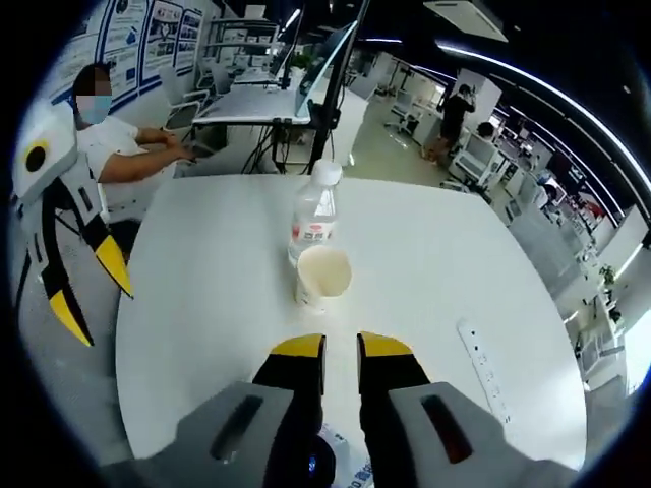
<question>Quick one: depth of the point at x=470, y=351?
[A] 17.3 centimeters [B] 30.4 centimeters</question>
<answer>[B] 30.4 centimeters</answer>
<question>Depth reading at the point at x=281, y=119?
[A] 40.0 centimeters [B] 24.6 centimeters</question>
<answer>[A] 40.0 centimeters</answer>
<question>Please report the distance between the lens and the point at x=438, y=99.
[A] 386.5 centimeters [B] 633.1 centimeters</question>
<answer>[A] 386.5 centimeters</answer>
